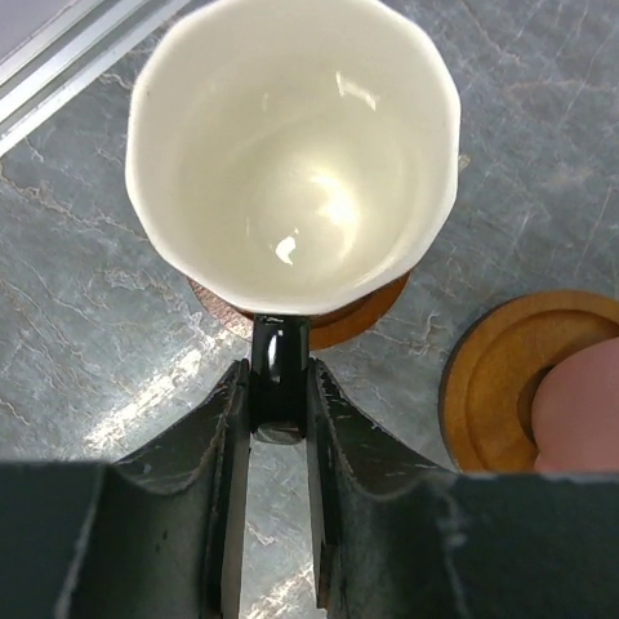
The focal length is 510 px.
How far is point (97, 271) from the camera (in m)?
0.245
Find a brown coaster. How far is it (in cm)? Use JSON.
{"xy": [502, 357], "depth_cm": 23.0}
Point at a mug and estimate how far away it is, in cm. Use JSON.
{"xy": [295, 123], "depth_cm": 15.0}
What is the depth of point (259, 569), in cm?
23.6
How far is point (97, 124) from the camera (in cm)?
24.8
